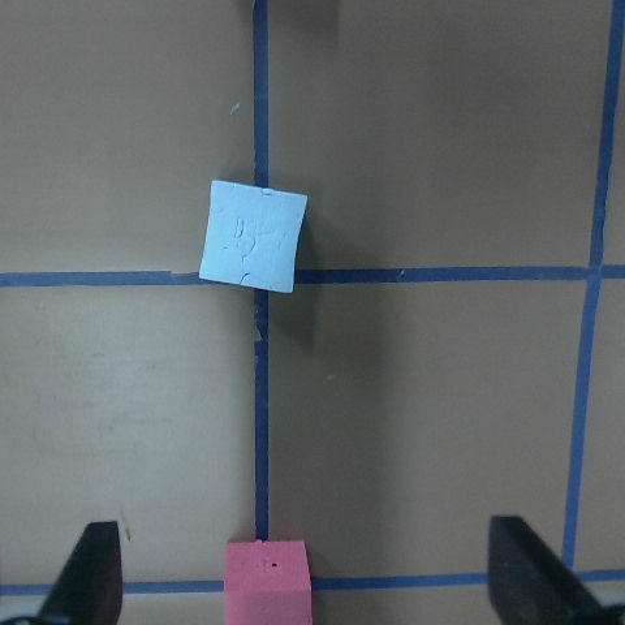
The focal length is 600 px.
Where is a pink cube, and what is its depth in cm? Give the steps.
Position in the image: (266, 578)
Opposite edges: (225, 582), (310, 582)
Size in pixels = 310 - 225 = 85 px
Actual size ≈ 5.8 cm
Distance = focal length * actual size / size in pixels = 600 * 5.8 / 85 = 40.9 cm
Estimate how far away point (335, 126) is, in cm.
41.5
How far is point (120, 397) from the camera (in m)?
0.44
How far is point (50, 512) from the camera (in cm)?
45.8
